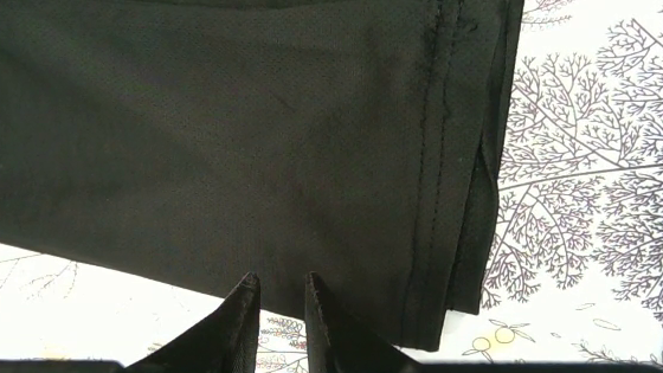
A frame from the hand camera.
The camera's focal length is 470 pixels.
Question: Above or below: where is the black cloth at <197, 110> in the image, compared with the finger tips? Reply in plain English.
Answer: The black cloth at <197, 110> appears above the finger tips in the image.

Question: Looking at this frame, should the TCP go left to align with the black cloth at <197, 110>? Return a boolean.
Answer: true

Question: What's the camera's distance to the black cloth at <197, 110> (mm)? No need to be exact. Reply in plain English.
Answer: In camera coordinates, the black cloth at <197, 110> has a depth of 178 mm.

